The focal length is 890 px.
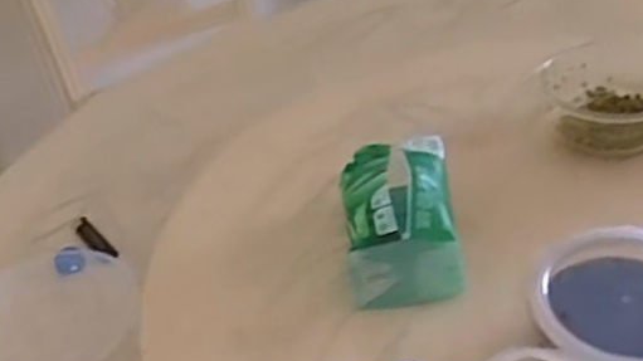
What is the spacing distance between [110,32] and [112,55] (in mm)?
48

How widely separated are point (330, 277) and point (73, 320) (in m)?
0.24

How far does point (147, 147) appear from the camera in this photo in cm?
107.6

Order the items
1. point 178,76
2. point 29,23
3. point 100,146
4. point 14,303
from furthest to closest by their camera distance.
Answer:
point 29,23, point 178,76, point 100,146, point 14,303

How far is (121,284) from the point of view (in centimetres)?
85.1

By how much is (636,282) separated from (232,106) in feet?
1.90

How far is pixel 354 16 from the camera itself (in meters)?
1.25

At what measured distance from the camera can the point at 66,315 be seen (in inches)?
32.88

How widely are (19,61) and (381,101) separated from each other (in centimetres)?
98.3

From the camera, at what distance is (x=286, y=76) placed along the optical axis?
3.758 feet

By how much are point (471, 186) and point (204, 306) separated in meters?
0.28

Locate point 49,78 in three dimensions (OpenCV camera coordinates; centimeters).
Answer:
(-53.8, -20.2, 174.7)

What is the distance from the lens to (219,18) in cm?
184.6

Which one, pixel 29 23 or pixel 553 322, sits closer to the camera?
pixel 553 322

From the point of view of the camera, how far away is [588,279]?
693 mm

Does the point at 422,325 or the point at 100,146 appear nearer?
the point at 422,325

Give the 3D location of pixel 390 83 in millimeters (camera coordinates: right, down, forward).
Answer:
(83, -116, 1058)

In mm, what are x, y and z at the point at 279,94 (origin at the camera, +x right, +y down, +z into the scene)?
(-52, -107, 1106)

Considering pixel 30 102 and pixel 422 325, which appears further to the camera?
pixel 30 102

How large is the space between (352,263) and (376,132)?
24.1 cm

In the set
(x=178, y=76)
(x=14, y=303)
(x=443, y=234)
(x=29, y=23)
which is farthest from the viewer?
(x=29, y=23)

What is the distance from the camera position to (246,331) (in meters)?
0.79

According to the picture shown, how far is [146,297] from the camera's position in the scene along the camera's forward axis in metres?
0.83
